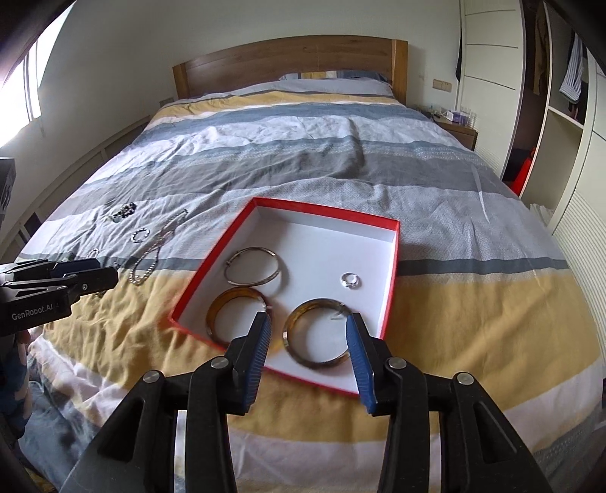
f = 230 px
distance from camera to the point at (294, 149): 531 millimeters
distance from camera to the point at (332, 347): 216 millimeters
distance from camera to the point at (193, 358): 208 millimeters
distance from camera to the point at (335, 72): 1259 millimeters
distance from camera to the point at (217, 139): 688 millimeters
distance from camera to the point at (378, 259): 281 millimeters
